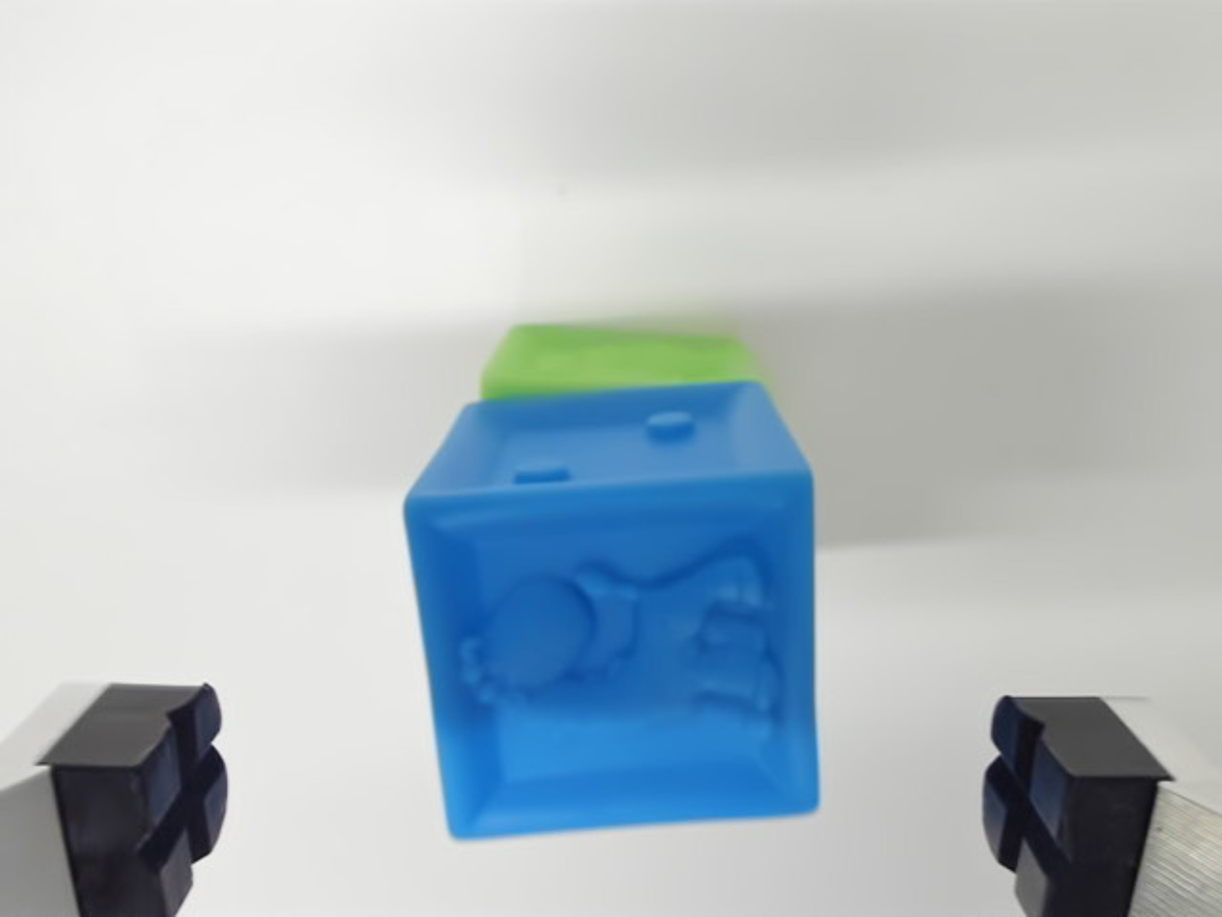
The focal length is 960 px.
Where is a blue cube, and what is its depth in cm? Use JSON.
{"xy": [613, 543], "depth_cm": 12.9}
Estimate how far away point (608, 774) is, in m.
0.14
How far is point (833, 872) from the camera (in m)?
0.27
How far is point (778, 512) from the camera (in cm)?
12.7
